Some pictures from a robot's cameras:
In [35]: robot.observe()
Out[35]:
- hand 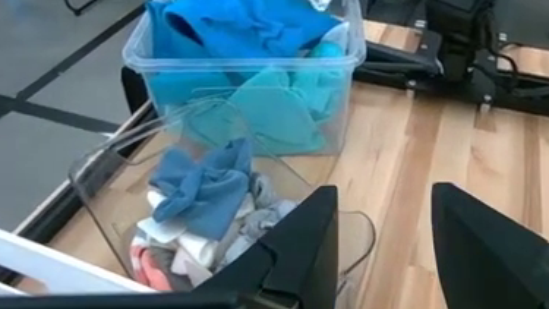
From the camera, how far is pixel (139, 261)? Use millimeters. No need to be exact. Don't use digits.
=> four hundred forty millimetres
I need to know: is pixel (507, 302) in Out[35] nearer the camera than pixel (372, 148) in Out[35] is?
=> yes
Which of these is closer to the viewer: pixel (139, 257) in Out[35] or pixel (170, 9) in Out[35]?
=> pixel (139, 257) in Out[35]
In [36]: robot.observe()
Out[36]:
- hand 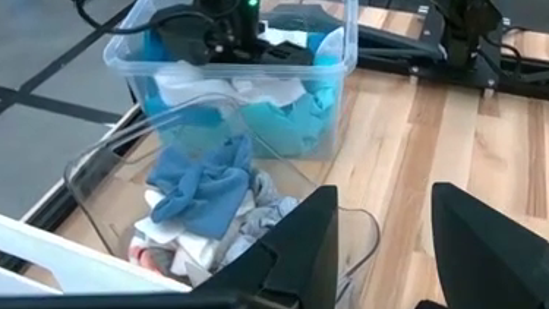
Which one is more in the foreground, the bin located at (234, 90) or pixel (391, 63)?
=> the bin located at (234, 90)
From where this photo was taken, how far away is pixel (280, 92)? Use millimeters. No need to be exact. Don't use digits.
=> five hundred sixteen millimetres
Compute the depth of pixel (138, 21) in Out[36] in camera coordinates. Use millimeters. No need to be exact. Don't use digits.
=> five hundred forty-nine millimetres
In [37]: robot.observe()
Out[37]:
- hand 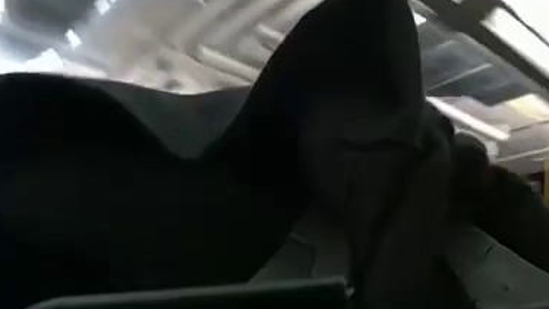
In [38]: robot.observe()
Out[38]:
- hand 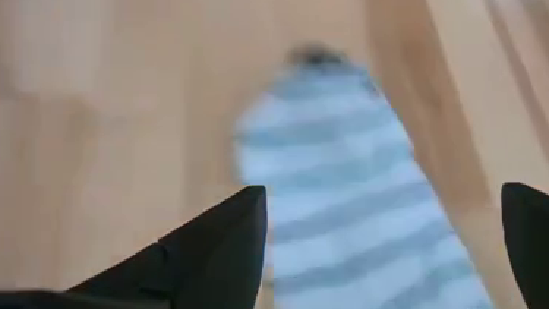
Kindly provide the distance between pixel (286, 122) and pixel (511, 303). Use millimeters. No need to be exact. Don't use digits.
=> one hundred twenty-eight millimetres
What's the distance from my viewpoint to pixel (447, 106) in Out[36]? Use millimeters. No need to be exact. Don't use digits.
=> six hundred twenty-three millimetres
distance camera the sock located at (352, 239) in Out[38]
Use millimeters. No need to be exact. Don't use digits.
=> two hundred two millimetres
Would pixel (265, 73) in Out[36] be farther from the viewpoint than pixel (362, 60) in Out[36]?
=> no
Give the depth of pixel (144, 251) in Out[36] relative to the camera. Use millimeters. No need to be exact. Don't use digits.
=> four hundred thirty-three millimetres
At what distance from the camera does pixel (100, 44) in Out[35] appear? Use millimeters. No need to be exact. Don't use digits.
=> two thousand three hundred ninety-six millimetres
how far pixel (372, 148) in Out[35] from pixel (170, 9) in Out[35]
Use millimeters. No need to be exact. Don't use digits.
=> two hundred ninety-five millimetres
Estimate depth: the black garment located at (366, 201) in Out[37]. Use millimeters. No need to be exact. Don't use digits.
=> ninety-one millimetres
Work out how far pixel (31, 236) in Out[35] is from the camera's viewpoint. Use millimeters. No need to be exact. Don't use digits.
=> five hundred eight millimetres
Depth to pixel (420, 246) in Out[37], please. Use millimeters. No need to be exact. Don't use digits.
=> seventy-seven millimetres
